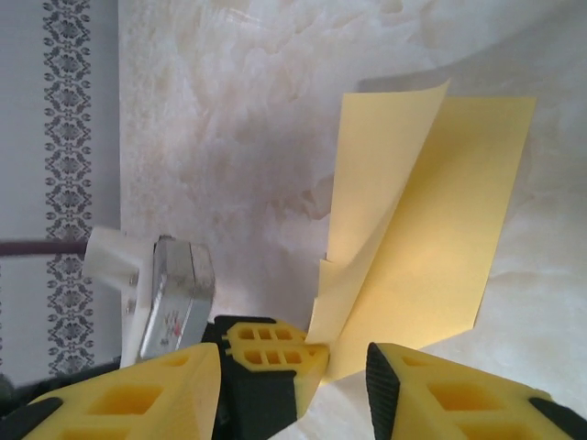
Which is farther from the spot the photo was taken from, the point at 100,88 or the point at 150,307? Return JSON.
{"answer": "point at 100,88"}
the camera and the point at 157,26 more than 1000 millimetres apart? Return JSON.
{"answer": false}
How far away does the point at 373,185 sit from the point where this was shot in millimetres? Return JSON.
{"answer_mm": 197}
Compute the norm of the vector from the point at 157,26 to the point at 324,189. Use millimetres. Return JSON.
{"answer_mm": 389}
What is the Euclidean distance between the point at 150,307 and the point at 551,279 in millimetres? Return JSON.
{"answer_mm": 155}
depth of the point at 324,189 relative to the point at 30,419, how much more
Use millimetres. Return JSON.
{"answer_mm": 170}
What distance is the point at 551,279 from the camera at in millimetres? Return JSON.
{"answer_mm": 133}
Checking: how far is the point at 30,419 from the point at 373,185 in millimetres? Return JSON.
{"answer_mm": 172}
